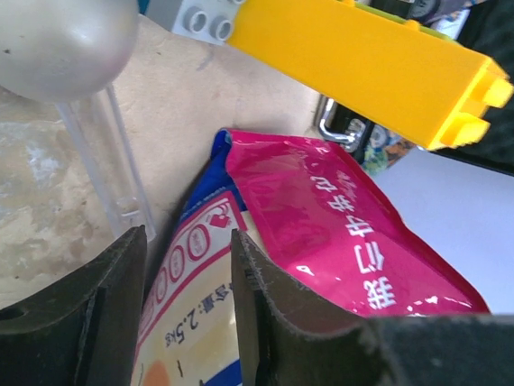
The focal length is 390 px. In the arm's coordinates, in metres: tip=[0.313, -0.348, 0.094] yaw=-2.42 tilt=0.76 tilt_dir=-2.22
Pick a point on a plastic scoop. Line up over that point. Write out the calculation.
Plastic scoop: at (44, 11)
Where the gripper would land: (77, 140)
Error right in the image ≈ -0.021 m
Error up in the image ≈ 0.081 m
Image right, in the arm's axes = (cos(yaw), sin(yaw)) = (cos(-2.42), sin(-2.42)) = (-0.751, -0.661)
Image up, in the arm's axes = (-sin(yaw), cos(yaw)) = (0.661, -0.751)
Move = error right · image right + error up · image up = -0.021 · (-0.751, -0.661) + 0.081 · (0.661, -0.751) = (0.069, -0.047) m
New position = tip + move = (0.313, -0.348) + (0.069, -0.047) = (0.382, -0.395) m
Length of the move = √(0.069² + (-0.047)²) = 0.083 m
Already lined up (within 0.02 m)? 0.083 ≥ 0.02, so no
